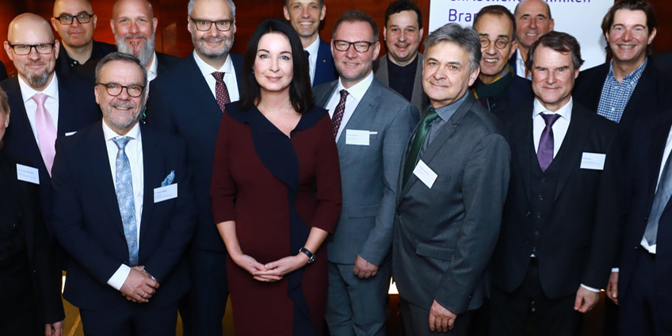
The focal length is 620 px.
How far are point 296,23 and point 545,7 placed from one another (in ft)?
5.21

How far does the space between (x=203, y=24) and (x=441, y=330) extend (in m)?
1.90

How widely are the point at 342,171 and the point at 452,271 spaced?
0.71 m

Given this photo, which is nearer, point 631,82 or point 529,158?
point 529,158

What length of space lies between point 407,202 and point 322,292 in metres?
0.56

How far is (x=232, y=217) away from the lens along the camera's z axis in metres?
2.72

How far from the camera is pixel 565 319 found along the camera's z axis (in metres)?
2.92

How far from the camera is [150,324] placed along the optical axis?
276cm

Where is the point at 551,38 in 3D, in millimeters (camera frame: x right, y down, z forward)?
(929, -558, 2766)

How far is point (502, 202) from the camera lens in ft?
8.30

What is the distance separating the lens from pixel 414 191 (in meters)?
2.63

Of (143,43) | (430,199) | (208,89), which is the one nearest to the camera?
(430,199)

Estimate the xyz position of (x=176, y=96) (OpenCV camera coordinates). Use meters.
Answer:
(-0.80, -0.36, 3.07)

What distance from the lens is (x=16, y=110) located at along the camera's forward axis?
3.00 metres

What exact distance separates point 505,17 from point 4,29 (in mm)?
3831

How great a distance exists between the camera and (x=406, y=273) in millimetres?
2734

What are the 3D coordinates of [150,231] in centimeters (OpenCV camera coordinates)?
(-82, 28, 268)

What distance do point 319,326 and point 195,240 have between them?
79 cm

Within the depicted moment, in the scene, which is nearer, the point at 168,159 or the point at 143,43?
the point at 168,159

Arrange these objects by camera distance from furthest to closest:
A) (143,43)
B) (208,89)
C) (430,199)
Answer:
(143,43)
(208,89)
(430,199)

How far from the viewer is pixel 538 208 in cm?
276

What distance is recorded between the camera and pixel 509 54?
3554 mm

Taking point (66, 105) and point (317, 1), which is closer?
point (66, 105)
